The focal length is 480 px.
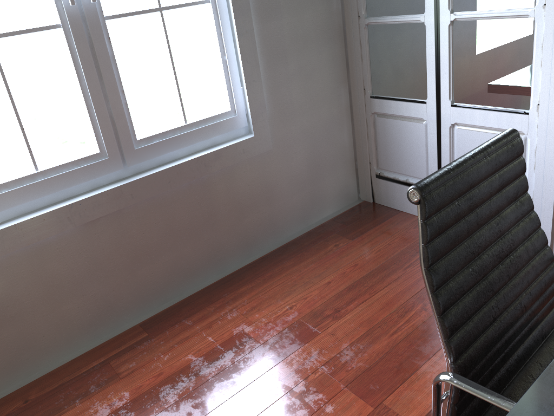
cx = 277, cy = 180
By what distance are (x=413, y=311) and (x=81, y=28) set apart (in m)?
1.90

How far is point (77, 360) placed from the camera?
2.18 meters

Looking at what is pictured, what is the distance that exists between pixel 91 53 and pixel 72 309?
116 cm

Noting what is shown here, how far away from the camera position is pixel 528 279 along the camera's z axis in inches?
46.3

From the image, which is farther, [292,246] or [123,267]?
[292,246]

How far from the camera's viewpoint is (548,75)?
2.07 m

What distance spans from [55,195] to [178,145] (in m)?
0.62

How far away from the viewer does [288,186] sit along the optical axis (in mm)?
2880

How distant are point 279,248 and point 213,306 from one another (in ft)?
1.95

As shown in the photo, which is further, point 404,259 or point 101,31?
point 404,259

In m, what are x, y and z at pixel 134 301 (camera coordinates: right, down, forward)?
(-0.71, 0.60, 2.40)

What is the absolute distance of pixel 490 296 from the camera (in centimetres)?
109

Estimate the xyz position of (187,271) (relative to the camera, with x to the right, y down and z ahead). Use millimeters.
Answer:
(-478, 479, 2557)

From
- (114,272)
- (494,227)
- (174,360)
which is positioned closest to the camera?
(494,227)

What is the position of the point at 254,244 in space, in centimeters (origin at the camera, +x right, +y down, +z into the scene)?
(-13, 37, 281)

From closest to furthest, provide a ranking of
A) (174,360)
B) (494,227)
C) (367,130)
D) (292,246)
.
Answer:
(494,227) < (174,360) < (292,246) < (367,130)

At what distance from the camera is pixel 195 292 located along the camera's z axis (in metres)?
2.54

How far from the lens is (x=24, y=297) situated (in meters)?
2.06

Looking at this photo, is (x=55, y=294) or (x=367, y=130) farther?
(x=367, y=130)

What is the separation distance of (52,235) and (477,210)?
1.74 m

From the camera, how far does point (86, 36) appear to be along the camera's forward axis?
2069 millimetres

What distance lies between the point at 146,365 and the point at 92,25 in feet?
4.88

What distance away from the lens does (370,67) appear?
2.86 meters
